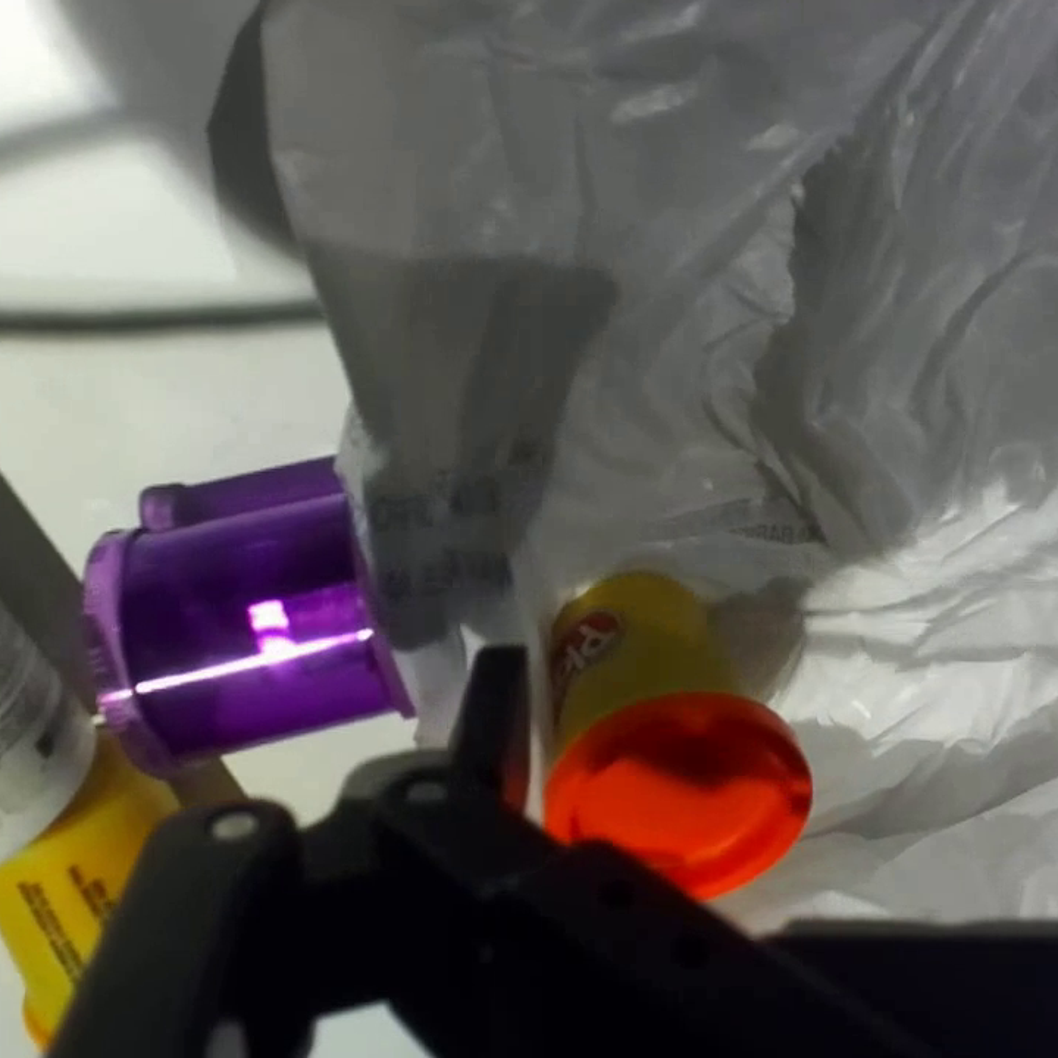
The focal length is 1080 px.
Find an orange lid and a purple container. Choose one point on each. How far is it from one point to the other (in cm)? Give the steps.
Orange lid: pixel (685, 794), depth ≈ 20.0 cm
Purple container: pixel (247, 601), depth ≈ 18.6 cm
Gap across the image ≈ 8.5 cm
Depth gap = 20.0 − 18.6 = 1.4 cm
Distance = √(gap across the image² + depth gap²) = √(8.5² + 1.4²) = 8.6 cm
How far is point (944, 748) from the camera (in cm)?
28.1
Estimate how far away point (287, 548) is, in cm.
19.0
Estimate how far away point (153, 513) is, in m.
0.208
